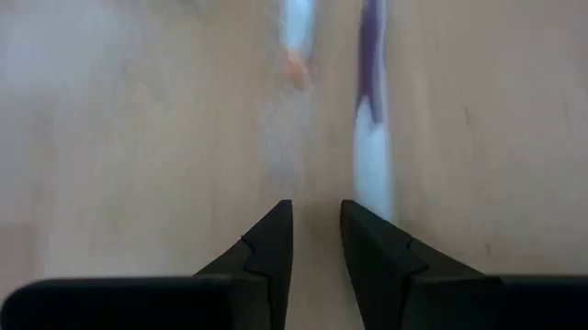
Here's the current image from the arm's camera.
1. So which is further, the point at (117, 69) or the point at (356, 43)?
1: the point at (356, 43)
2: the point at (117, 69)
2
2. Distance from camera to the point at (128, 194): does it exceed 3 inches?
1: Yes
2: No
1
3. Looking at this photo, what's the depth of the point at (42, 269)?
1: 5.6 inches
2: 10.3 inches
1
